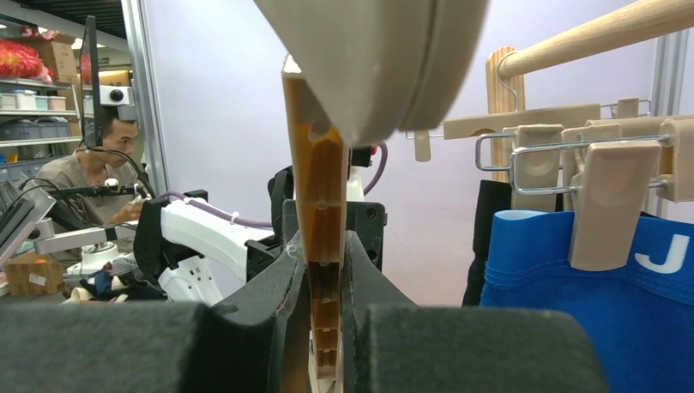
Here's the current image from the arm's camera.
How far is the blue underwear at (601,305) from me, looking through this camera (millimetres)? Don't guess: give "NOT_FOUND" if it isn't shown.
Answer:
148 millimeters or so.
